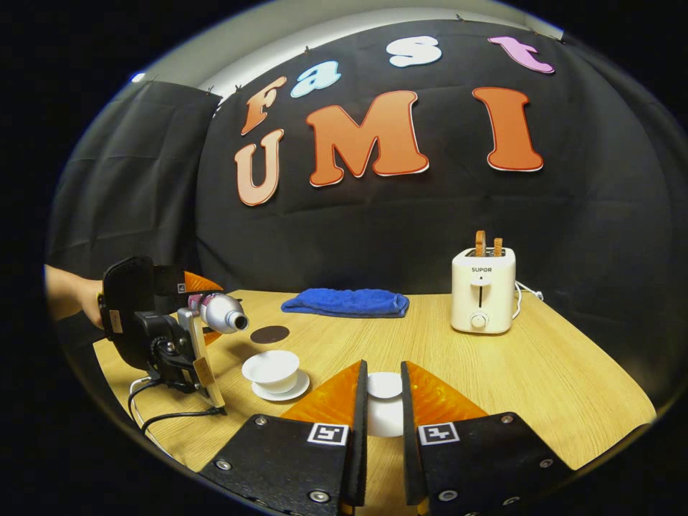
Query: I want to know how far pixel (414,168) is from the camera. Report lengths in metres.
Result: ~0.527 metres
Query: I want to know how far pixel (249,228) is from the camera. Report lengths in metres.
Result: ~0.871 metres
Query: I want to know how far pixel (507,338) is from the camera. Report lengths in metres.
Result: ~0.305 metres
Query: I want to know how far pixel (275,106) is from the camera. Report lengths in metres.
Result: ~0.759 metres
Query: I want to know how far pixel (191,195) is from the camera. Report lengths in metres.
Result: ~1.002 metres
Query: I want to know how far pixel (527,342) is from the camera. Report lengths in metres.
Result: ~0.270 metres
